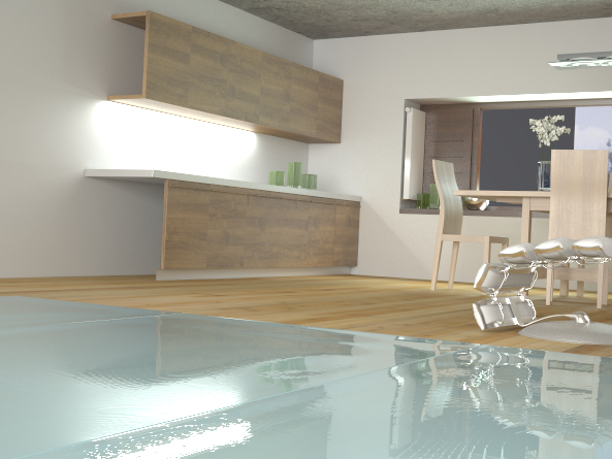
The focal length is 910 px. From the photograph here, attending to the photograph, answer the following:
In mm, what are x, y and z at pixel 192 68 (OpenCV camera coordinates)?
(-905, -1283, 7290)

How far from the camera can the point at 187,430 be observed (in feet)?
5.81

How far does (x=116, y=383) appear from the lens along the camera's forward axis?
227 cm

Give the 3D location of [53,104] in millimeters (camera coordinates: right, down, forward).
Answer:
(-1804, -891, 6533)

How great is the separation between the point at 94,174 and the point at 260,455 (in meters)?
5.45

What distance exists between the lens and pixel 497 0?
25.4 feet

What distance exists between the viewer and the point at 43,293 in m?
5.02

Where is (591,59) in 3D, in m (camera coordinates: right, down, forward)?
(2.10, -1.25, 6.72)

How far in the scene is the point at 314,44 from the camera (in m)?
9.67

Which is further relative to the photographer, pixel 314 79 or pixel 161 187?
pixel 314 79

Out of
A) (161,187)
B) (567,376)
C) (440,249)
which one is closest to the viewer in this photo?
(567,376)

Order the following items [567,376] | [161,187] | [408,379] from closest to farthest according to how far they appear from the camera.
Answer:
[408,379], [567,376], [161,187]

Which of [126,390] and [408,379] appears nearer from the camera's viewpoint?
[126,390]

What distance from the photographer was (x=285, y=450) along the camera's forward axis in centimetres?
165

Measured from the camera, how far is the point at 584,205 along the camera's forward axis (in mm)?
5942

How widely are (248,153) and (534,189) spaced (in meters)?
2.79

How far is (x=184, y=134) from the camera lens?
7838 millimetres

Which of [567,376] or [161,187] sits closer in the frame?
[567,376]

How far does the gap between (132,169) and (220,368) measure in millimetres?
4221

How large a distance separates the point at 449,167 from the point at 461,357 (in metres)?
4.39

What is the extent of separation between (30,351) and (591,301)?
4763 millimetres

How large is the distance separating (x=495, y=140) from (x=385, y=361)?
654cm

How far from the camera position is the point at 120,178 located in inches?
275
